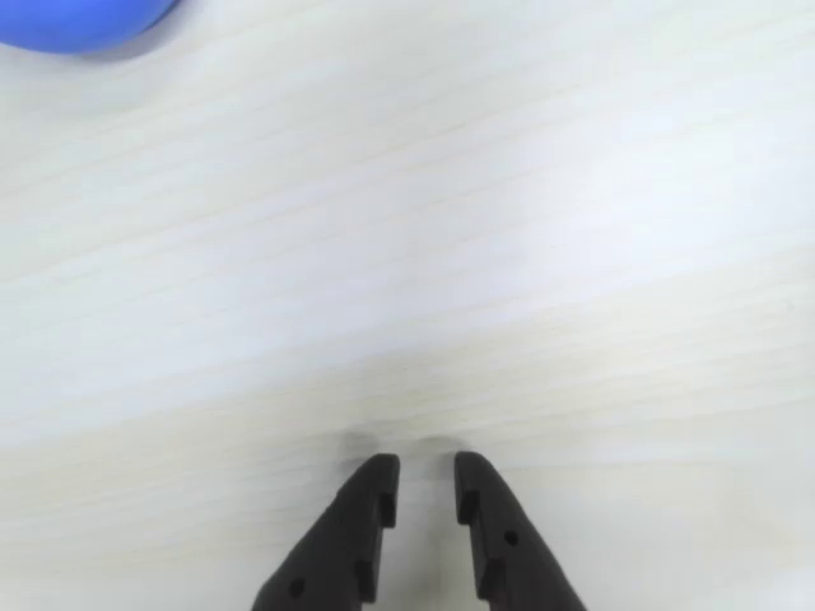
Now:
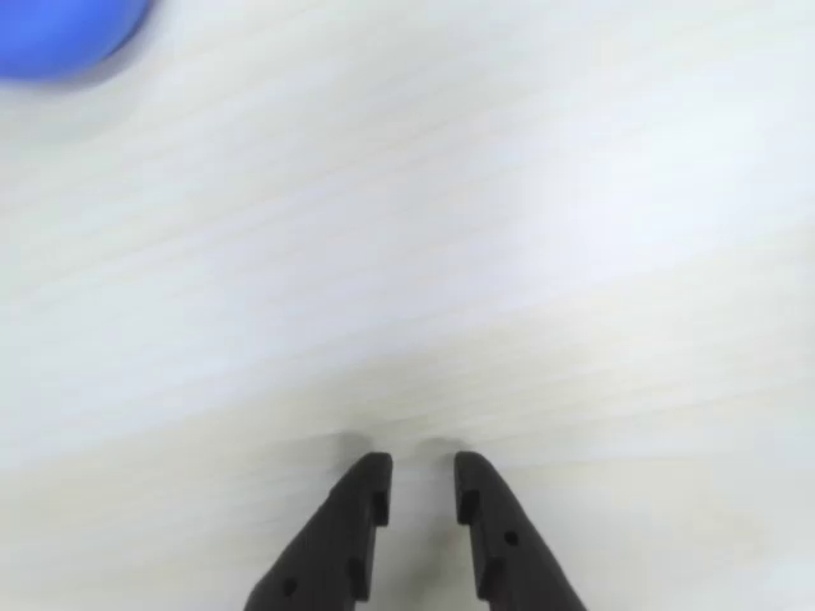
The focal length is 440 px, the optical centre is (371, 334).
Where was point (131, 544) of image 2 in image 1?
[131, 528]
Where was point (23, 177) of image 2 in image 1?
[45, 150]
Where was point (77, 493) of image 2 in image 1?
[79, 473]
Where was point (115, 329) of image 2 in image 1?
[129, 310]
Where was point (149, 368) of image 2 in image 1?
[161, 352]
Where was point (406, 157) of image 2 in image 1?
[437, 155]
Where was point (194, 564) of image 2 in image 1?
[193, 553]
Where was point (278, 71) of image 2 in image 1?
[312, 60]
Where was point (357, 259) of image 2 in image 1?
[380, 255]
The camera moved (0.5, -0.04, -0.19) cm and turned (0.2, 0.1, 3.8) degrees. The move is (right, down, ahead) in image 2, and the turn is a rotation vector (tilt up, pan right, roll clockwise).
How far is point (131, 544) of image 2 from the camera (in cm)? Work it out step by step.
In image 1: (131, 528)
Lens distortion: small
Without the rotation = (131, 528) rotated by (-0.2, -0.1, -3.8) degrees = (143, 546)
Parallax in x = 143 - 131 = 12 px
Pixels from centre = 143 - 371 = -228 px
Depth = (focal length * move right - pixels from centre * move ahead) / parallax = (440 * 0.5 - (-228) * (-0.19)) / 12 = (220 - 43.32) / 12 = 176.68 / 12 = 14.7 cm
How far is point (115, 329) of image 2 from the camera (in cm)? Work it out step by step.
In image 1: (129, 310)
Lens distortion: small
Without the rotation = (129, 310) rotated by (-0.2, -0.1, -3.8) degrees = (127, 328)
Parallax in x = 127 - 115 = 12 px
Pixels from centre = 127 - 371 = -244 px
Depth = (focal length * move right - pixels from centre * move ahead) / parallax = (440 * 0.5 - (-244) * (-0.19)) / 12 = (220 - 46.36) / 12 = 173.64 / 12 = 14.5 cm
